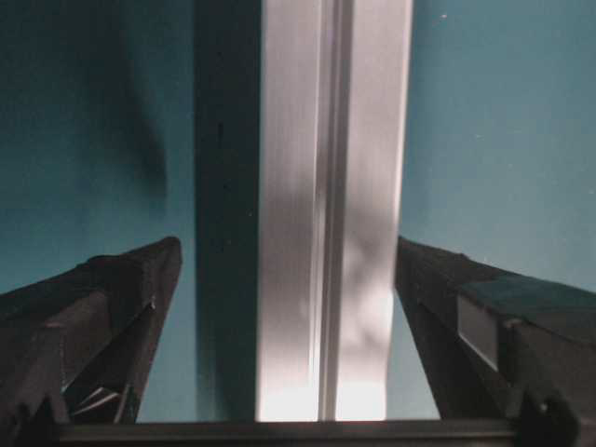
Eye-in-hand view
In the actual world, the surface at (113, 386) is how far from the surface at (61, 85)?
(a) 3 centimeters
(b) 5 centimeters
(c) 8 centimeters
(c) 8 centimeters
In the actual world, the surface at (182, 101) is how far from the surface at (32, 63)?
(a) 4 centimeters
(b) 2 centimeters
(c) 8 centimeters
(a) 4 centimeters
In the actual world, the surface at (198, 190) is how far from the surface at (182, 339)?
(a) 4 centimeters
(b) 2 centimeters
(a) 4 centimeters
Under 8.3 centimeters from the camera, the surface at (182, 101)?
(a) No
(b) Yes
(a) No
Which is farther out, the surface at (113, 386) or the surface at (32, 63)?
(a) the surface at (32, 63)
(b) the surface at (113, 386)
(a) the surface at (32, 63)
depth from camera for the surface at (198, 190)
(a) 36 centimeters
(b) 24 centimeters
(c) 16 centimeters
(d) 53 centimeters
(c) 16 centimeters
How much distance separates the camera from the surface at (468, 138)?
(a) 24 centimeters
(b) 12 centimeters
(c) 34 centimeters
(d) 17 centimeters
(d) 17 centimeters
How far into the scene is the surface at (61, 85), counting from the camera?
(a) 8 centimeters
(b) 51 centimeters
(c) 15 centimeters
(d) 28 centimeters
(c) 15 centimeters
